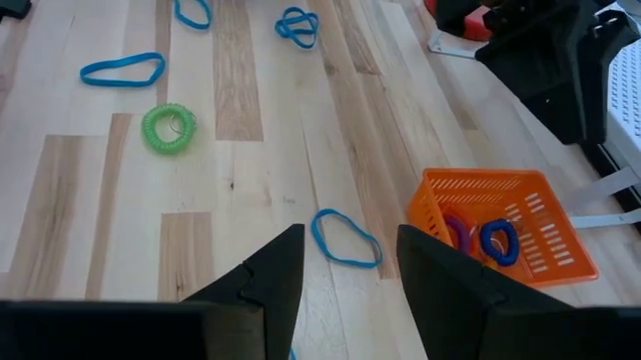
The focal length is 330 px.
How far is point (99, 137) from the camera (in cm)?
27.3
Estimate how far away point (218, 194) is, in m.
0.281
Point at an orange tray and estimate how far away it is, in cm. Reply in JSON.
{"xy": [495, 194], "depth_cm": 34.9}
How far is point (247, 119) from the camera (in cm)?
33.1
